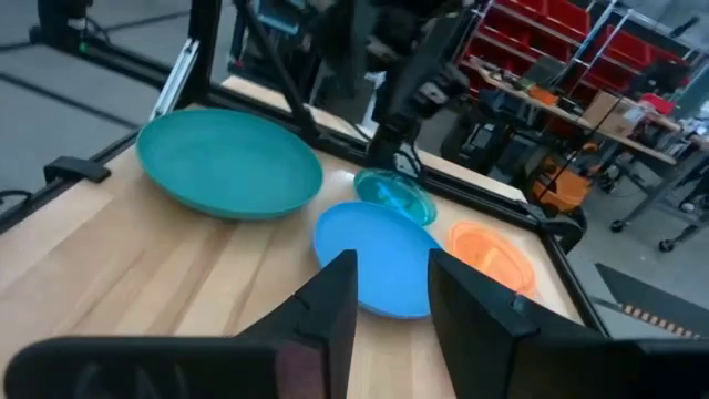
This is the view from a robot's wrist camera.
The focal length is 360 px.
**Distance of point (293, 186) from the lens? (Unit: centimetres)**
51.5 centimetres from the camera.

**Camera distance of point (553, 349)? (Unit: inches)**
Around 1.9 inches.

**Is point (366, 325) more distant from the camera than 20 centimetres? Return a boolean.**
true

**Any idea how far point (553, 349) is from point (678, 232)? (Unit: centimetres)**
Somewhere around 501.7 centimetres.

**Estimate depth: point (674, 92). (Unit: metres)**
Estimated at 3.622 metres.

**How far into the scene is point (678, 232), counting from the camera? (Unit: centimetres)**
375.1 centimetres, roughly.

